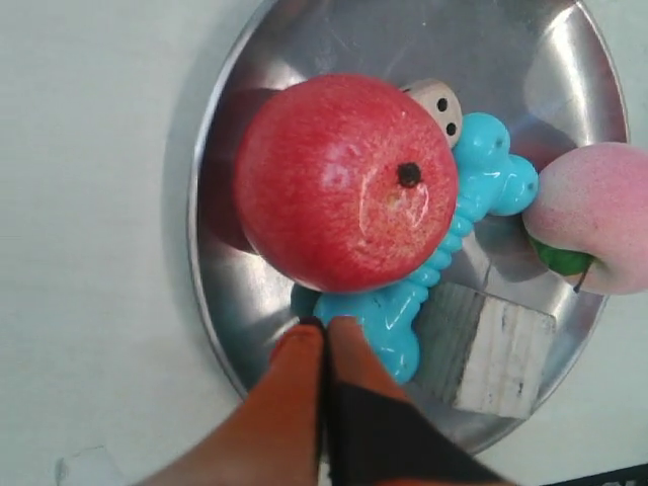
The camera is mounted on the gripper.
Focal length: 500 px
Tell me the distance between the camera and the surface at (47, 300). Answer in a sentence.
Its depth is about 0.180 metres.
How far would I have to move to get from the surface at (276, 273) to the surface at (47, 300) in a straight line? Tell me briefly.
0.087 metres or so.
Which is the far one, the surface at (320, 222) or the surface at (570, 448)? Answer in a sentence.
The surface at (570, 448) is the more distant one.
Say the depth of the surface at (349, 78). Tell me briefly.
Approximately 0.171 metres.
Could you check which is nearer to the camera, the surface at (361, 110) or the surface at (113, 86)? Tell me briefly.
The surface at (361, 110), it seems.
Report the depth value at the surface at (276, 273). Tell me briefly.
Looks like 0.217 metres.
